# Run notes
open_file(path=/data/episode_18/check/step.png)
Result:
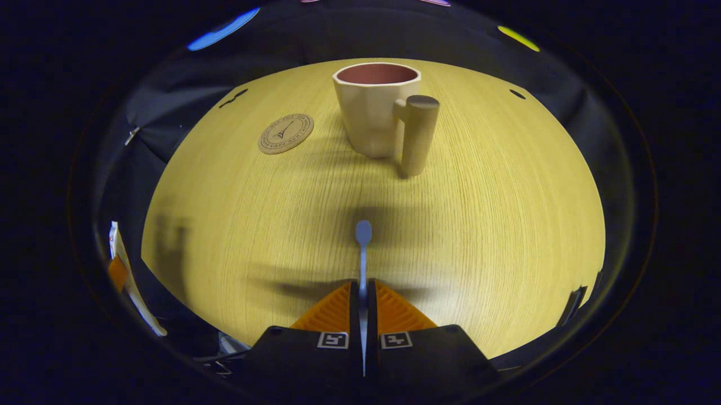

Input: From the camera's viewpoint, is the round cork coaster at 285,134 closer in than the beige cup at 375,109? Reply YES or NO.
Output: NO
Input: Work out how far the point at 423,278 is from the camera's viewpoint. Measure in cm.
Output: around 13.6 centimeters
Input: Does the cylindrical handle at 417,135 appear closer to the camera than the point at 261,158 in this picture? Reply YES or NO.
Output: YES
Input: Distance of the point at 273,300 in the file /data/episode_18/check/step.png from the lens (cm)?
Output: around 14.0 centimeters
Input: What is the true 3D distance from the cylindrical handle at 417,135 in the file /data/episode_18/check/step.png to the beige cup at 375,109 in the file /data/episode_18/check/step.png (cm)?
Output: around 4.1 centimeters
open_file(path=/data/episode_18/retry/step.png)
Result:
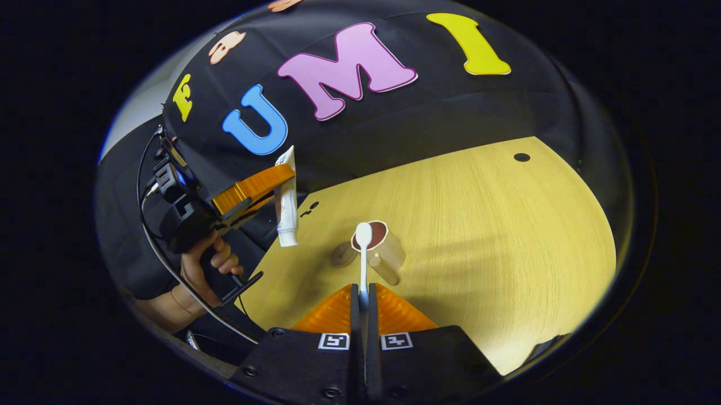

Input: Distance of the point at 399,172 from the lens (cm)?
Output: around 65.1 centimeters
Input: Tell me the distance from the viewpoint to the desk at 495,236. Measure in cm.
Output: around 26.2 centimeters
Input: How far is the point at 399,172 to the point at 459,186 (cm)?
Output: around 26.8 centimeters
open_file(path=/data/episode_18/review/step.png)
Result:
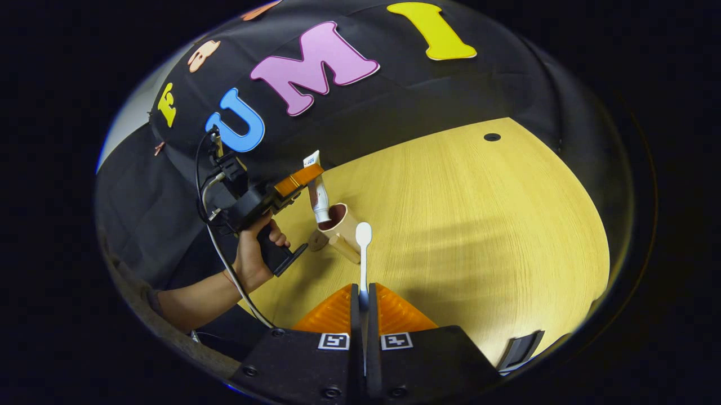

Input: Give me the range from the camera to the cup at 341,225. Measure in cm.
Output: around 32.5 centimeters
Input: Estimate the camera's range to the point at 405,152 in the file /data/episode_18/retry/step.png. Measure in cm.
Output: around 60.8 centimeters
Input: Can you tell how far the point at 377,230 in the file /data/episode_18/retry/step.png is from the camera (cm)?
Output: around 34.5 centimeters
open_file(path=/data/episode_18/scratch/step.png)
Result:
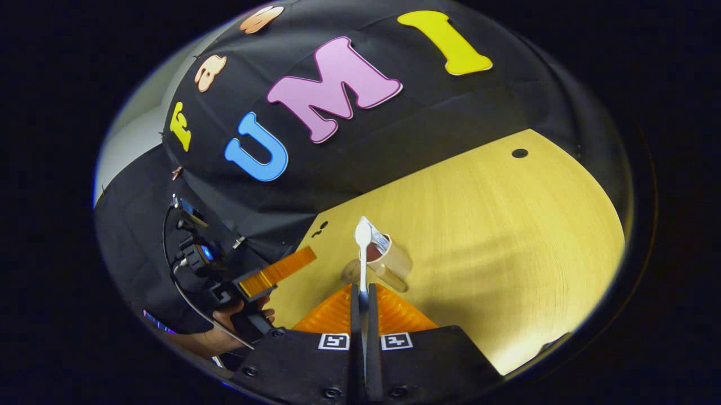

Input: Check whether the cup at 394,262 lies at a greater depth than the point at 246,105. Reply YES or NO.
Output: NO
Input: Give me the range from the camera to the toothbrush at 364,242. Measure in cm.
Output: around 15.6 centimeters
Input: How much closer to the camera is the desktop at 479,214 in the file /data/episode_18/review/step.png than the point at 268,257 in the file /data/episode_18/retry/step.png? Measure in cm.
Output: 40.6 centimeters
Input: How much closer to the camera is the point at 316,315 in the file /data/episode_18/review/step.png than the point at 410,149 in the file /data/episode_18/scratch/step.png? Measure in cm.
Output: 47.6 centimeters
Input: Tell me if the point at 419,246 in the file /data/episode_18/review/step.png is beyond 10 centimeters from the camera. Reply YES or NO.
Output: YES
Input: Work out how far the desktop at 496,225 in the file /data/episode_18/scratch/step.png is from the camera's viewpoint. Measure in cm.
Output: around 27.9 centimeters
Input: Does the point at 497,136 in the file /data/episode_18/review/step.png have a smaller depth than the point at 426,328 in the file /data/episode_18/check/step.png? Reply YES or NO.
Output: NO
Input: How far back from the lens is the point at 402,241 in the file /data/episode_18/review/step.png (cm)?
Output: around 33.2 centimeters
